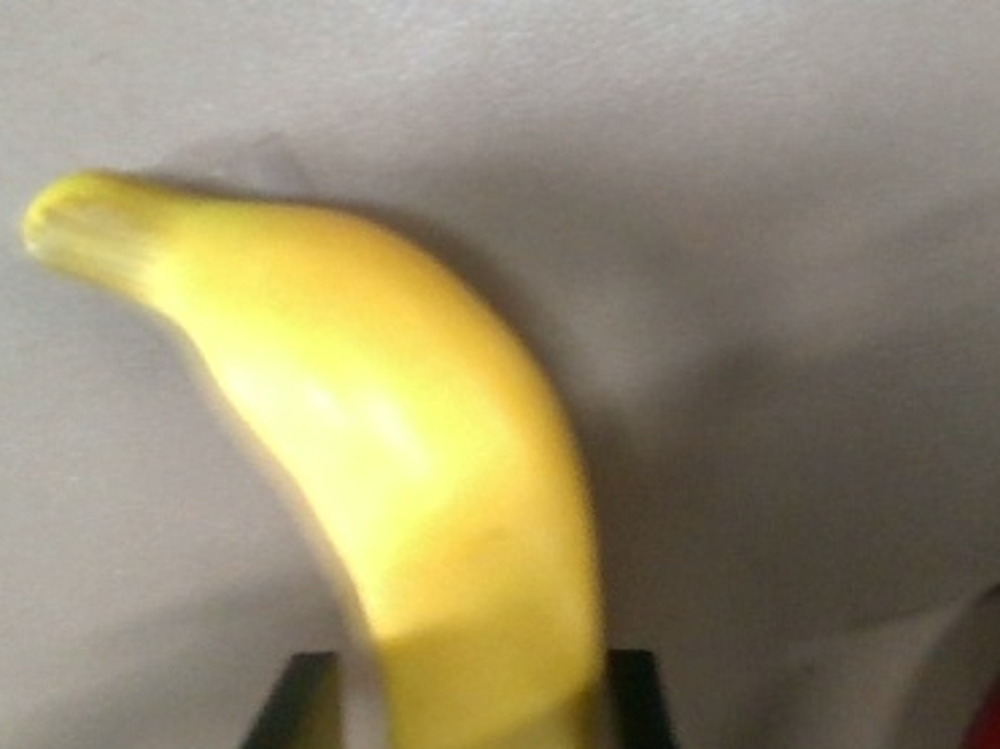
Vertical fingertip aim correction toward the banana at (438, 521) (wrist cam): Up.
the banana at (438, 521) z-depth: 147mm.
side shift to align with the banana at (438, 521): Left: 4mm.
